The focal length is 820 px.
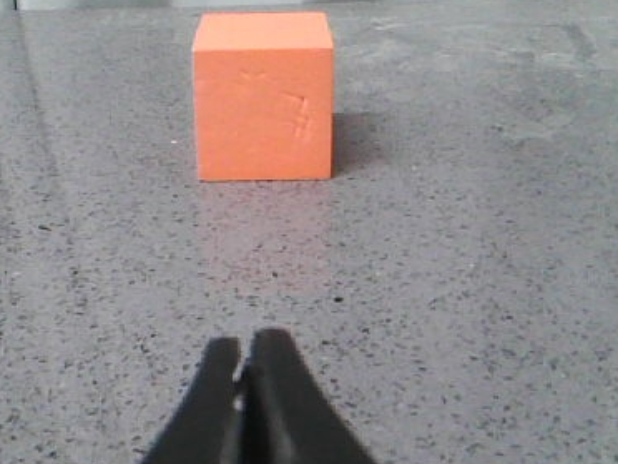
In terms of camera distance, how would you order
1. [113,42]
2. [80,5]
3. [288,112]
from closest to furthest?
[288,112] → [113,42] → [80,5]

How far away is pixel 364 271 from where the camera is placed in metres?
0.302

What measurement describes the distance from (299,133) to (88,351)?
141 mm

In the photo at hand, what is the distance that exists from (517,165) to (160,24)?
0.317 meters

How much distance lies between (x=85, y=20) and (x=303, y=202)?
335 millimetres

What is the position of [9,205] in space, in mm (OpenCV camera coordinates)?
(-129, -11, 343)

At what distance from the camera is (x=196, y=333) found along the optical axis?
0.883 ft

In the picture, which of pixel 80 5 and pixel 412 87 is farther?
pixel 80 5

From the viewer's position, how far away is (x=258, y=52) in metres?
0.336

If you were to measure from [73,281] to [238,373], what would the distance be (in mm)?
207

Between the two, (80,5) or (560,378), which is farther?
(80,5)

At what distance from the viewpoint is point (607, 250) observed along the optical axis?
0.319 metres

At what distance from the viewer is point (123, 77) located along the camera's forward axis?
489 mm

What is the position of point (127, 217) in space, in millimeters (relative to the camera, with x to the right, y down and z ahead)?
(-76, -6, 336)

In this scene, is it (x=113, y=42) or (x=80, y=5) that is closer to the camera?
(x=113, y=42)

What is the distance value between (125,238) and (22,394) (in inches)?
3.60

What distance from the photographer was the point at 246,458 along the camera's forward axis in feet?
0.304

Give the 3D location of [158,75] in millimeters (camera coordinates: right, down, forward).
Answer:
(-92, -96, 492)

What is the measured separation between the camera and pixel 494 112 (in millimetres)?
441

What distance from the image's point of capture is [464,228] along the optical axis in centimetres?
33.1

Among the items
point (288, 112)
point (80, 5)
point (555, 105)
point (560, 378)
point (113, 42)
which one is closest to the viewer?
point (560, 378)

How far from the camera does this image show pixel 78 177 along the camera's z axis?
368 mm
